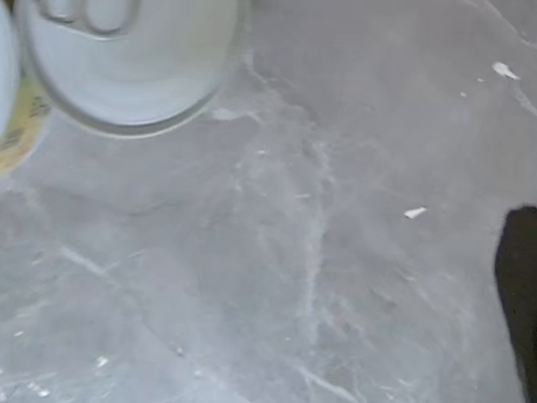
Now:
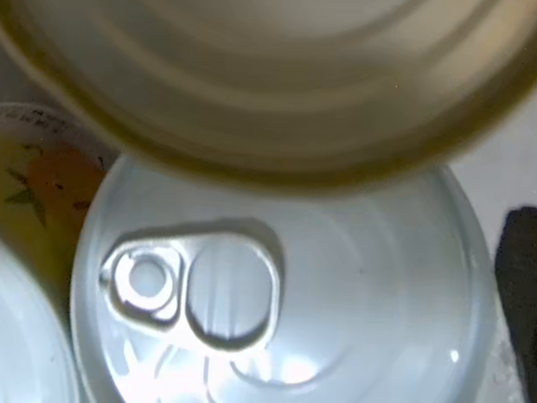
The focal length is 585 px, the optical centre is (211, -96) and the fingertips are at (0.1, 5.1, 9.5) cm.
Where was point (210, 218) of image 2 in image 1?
out of view
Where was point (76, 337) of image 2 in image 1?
[18, 32]
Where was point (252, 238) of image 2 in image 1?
out of view
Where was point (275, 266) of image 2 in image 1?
out of view
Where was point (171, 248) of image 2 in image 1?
out of view
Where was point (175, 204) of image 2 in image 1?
out of view
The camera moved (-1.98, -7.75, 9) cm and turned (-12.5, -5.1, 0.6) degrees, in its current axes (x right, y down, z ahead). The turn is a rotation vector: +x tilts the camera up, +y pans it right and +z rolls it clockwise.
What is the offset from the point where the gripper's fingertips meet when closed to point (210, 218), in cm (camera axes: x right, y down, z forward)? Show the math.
Same point in image 1: out of view, so can't triangulate
Estimated depth ≈ 10.8 cm
Right of the camera ≈ 0.0 cm
Down from the camera ≈ 5.4 cm
Offset = (right, down, depth) - fingertips = (0.0, 5.4, 10.8) - (0.1, 5.1, 9.5) = (-0.1, 0.3, 1.3) cm
Between the fingers? maybe
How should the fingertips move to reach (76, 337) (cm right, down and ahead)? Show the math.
Same point in image 1: (18, 32)
Lens distortion: small
Without the rotation = (18, 32) rotated by (12.5, 5.1, -0.6) degrees = (79, -98)
Disparity in y = -98 - 337 = -435 px
Pixels from centre = -98 - (-96) = -2 px
Depth = (focal length * move down - pixels from centre * move ahead) / disparity = (585 * (-7.75) - (-2) * 9) / (-435) = (-4533.75 - (-18)) / (-435) = -4515.75 / (-435) = 10.4 cm
Right of the camera ≈ -2.4 cm
Down from the camera ≈ 7.2 cm
Offset = (right, down, depth) - fingertips = (-2.4, 7.2, 10.4) - (0.1, 5.1, 9.5) = (-2.5, 2.1, 0.9) cm
Between the fingers? no
